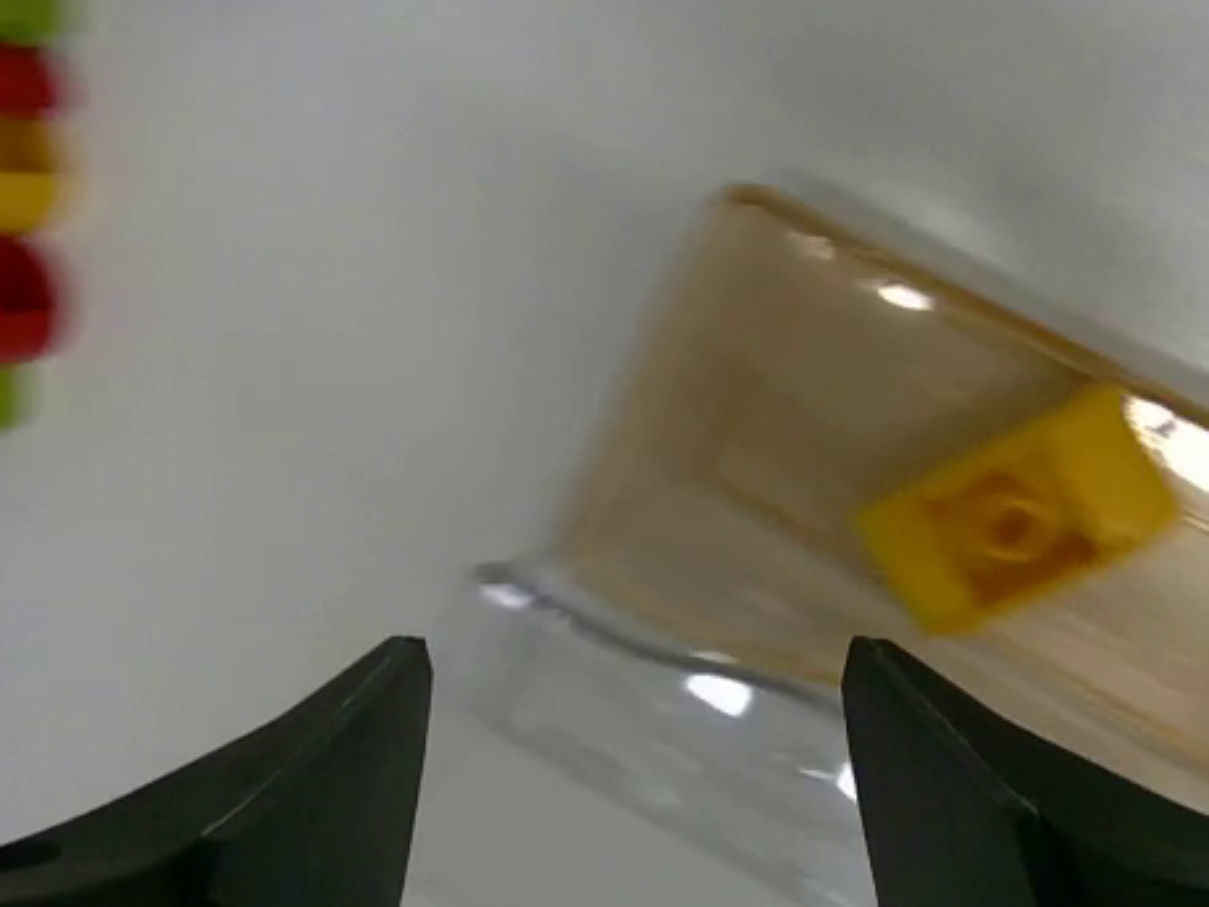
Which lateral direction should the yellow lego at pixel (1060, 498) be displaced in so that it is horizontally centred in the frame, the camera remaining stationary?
Left

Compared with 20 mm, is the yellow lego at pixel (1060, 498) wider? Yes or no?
Yes

